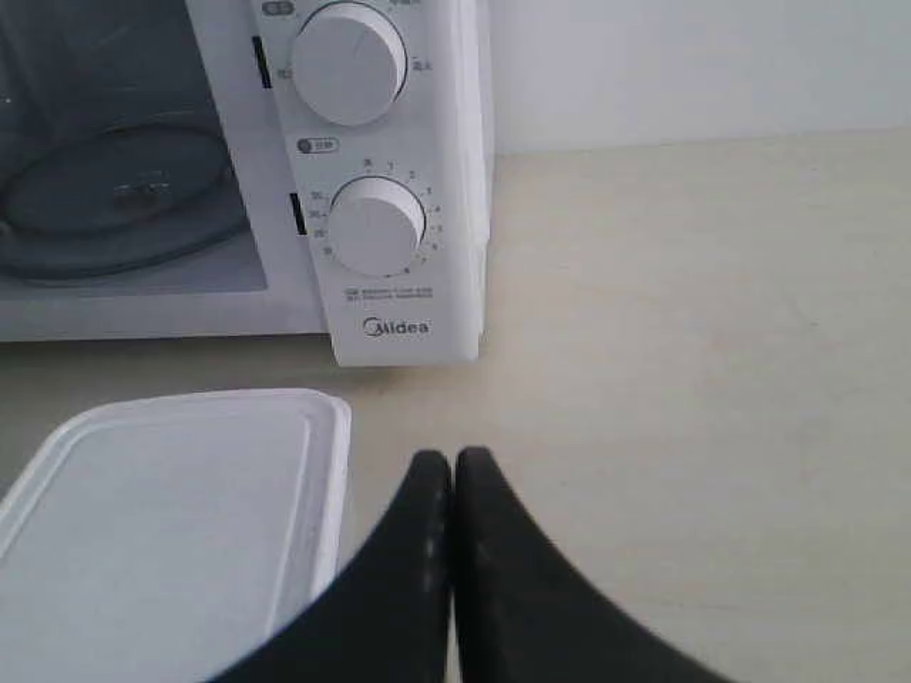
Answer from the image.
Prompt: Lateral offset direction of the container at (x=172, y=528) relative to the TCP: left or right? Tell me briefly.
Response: Left, judging by the image.

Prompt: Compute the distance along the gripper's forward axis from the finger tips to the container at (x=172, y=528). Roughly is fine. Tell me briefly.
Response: About 12 cm along the axis.

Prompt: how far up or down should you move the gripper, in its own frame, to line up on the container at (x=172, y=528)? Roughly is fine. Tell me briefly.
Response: Roughly 10 cm down.

